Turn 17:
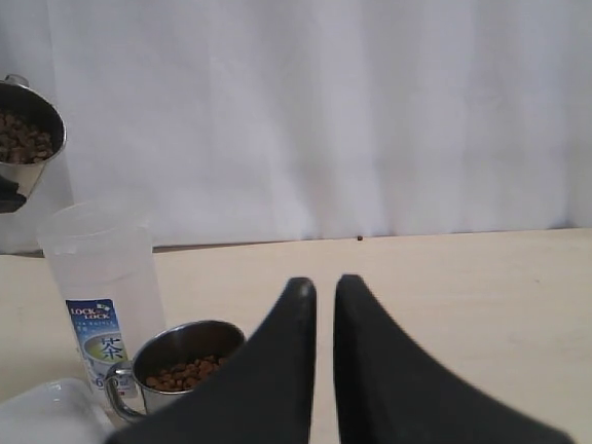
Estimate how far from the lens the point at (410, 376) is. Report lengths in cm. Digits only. 7.4
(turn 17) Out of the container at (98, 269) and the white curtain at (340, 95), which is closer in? container
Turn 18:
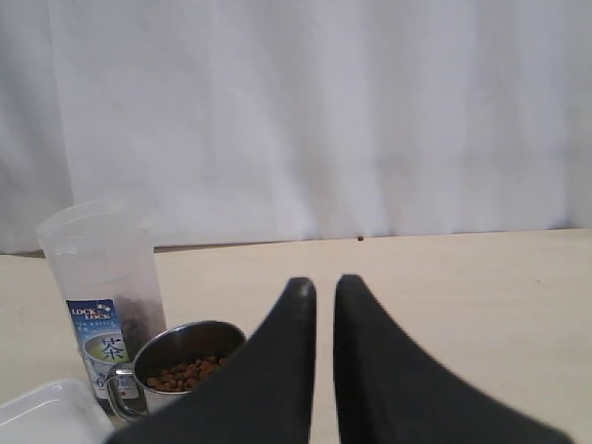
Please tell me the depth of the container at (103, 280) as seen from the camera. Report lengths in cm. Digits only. 39.1
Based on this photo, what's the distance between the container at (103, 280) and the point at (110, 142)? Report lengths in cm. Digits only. 34.5
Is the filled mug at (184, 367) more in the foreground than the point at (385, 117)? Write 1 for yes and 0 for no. 1
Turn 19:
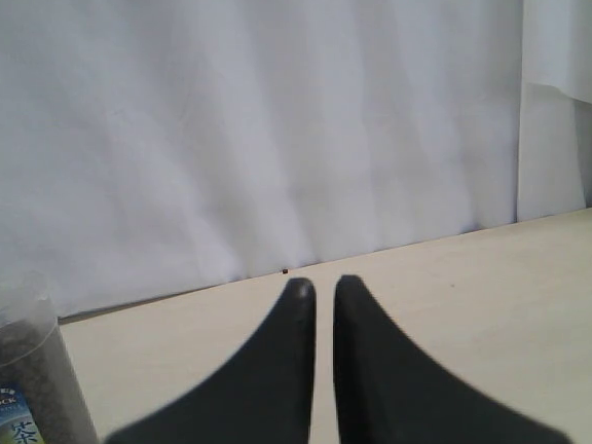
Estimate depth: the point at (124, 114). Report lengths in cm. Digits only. 62.2
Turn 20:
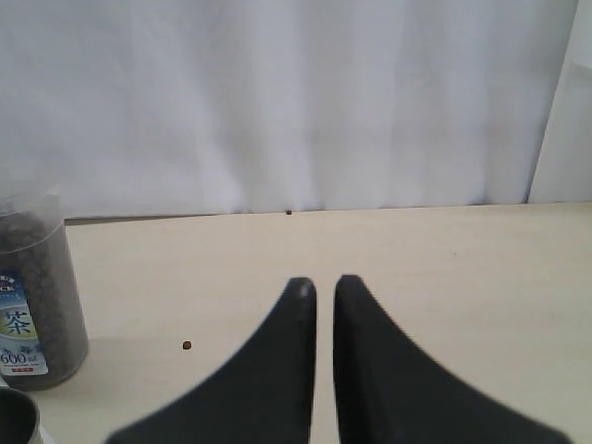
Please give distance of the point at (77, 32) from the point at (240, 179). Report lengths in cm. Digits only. 26.2
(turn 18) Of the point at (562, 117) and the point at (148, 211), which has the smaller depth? point at (562, 117)
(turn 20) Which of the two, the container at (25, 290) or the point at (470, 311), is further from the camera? point at (470, 311)
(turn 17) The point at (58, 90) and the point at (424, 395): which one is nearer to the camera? point at (424, 395)
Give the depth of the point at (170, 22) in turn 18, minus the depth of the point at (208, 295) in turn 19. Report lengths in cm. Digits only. -9.4
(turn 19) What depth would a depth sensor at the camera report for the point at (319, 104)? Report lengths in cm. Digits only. 63.8
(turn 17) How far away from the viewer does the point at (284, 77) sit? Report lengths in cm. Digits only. 62.7
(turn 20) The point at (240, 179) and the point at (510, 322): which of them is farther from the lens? point at (240, 179)
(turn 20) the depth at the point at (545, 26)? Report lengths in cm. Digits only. 60.4
